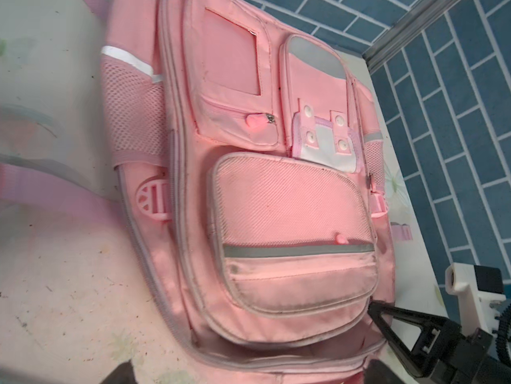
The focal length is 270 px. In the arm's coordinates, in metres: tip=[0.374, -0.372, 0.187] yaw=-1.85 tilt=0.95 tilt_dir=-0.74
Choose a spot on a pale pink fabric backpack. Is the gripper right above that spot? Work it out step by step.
Pale pink fabric backpack: pixel (246, 140)
Going straight down, the gripper lands at: (144, 335)
Gap right in the image ≈ 0.055 m
Gap up in the image ≈ 0.158 m
Image right, in the arm's axes = (cos(yaw), sin(yaw)) = (cos(-1.85), sin(-1.85)) = (-0.276, -0.961)
Image up, in the arm's axes = (-sin(yaw), cos(yaw)) = (0.961, -0.276)
Move = gap right × image right + gap up × image up = 0.055 × (-0.276, -0.961) + 0.158 × (0.961, -0.276) = (0.137, -0.096) m
Target = tip + move = (0.374, -0.372) + (0.137, -0.096) = (0.511, -0.468) m
Distance to move = √(0.137² + (-0.096)²) = 0.167 m
Lined up (within 0.02 m)? 0.167 ≥ 0.02, so no
